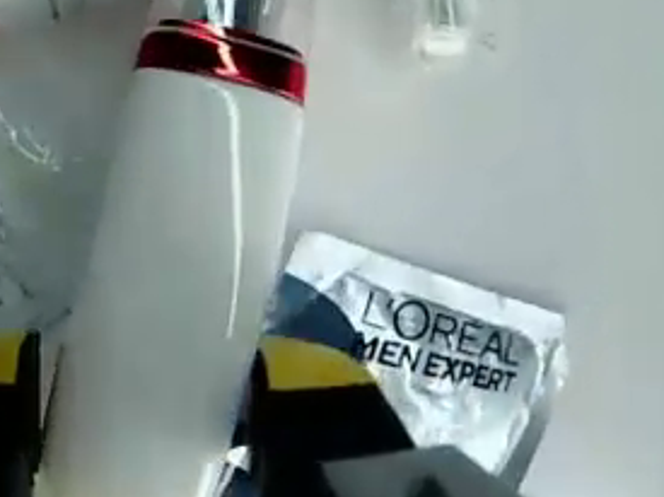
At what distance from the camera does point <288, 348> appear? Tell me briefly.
Around 10.9 centimetres.
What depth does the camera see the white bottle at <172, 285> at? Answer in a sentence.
Its depth is about 9.0 centimetres.
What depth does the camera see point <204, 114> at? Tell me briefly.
Roughly 9.1 centimetres from the viewpoint.
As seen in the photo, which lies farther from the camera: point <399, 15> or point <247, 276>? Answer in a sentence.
Point <399, 15> is the farther one.
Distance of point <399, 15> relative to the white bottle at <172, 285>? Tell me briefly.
Around 11.0 centimetres, point to point.
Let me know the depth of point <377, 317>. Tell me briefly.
Roughly 14.3 centimetres from the viewpoint.
